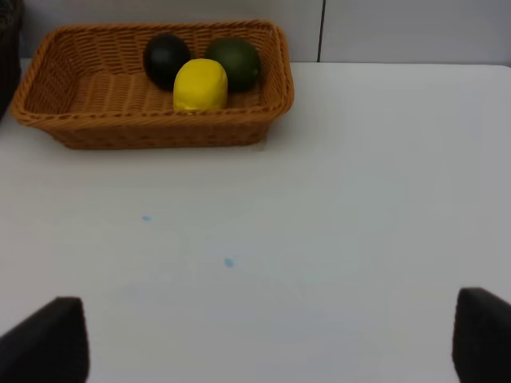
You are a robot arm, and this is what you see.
From the fingertips, the distance to the orange basket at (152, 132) comes to 41 centimeters.
